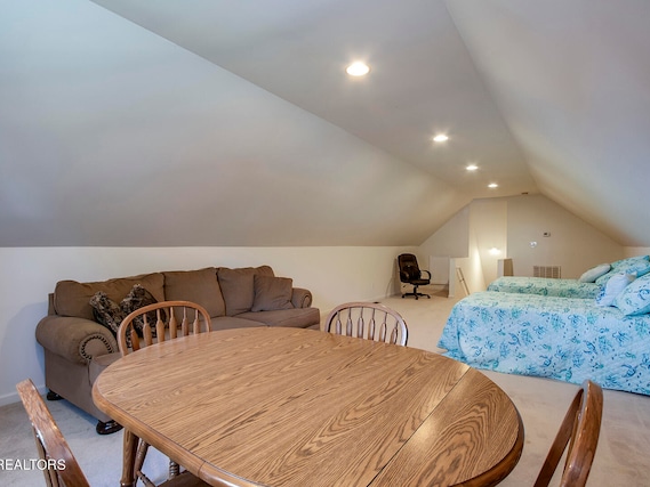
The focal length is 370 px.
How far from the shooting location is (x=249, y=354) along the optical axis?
1397 mm

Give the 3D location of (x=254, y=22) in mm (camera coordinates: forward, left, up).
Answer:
(1805, 349, 1093)

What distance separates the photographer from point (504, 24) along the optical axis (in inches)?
63.0

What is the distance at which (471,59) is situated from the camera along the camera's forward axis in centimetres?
220

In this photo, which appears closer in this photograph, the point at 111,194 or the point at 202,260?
the point at 111,194

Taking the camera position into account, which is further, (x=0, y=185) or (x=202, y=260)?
(x=202, y=260)

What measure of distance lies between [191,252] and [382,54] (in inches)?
107

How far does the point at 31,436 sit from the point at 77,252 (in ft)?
4.54

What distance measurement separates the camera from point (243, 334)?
1.69m

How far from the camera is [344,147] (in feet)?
12.3

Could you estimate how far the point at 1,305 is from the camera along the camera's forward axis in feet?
8.53

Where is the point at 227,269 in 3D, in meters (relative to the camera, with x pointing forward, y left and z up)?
(3.81, 1.01, -0.27)

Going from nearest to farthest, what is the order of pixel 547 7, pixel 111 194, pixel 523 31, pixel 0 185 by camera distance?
pixel 547 7
pixel 523 31
pixel 0 185
pixel 111 194

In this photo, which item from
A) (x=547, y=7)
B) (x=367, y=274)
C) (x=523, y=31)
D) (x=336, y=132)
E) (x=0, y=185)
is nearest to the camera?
(x=547, y=7)

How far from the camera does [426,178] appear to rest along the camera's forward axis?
18.0 ft

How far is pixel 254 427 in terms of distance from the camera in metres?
0.85

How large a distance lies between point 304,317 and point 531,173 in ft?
13.7

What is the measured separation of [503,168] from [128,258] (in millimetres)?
4735

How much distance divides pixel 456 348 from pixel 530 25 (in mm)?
2797

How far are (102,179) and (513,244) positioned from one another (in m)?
7.95

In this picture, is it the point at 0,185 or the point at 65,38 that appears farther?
the point at 0,185

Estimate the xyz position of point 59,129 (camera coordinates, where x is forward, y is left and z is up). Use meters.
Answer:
(2.12, 1.53, 0.66)

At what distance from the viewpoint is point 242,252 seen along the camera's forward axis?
171 inches
